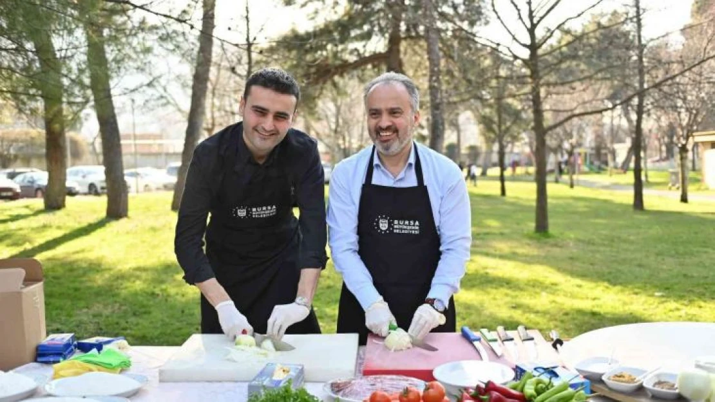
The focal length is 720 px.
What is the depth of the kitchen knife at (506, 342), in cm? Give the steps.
Opposite edges: (502, 326), (515, 363)
Real span parallel to the image plane ≈ 13.0 cm
Span in the image = √((515 − 502)² + (363 − 326)²) = 39 px
Depth = focal length × real span / span in the image = 720 × 13.0 / 39 = 240.0 cm
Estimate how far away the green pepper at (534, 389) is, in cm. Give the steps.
Opposite edges: (526, 399), (548, 380)
Real span parallel to the image plane ≈ 7.1 cm
Span in the image = √((548 − 526)² + (399 − 380)²) = 29 px
Depth = focal length × real span / span in the image = 720 × 7.1 / 29 = 176.3 cm
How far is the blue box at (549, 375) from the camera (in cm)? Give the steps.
Opposite edges: (514, 368), (591, 384)
Real span parallel to the image plane ≈ 21.3 cm
Span in the image = √((591 − 514)² + (384 − 368)²) = 79 px
Depth = focal length × real span / span in the image = 720 × 21.3 / 79 = 194.1 cm
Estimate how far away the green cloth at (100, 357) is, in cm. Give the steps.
Opposite edges: (75, 355), (129, 367)
Real span parallel to the image plane ≈ 17.7 cm
Span in the image = √((129 − 75)² + (367 − 355)²) = 55 px
Depth = focal length × real span / span in the image = 720 × 17.7 / 55 = 231.7 cm
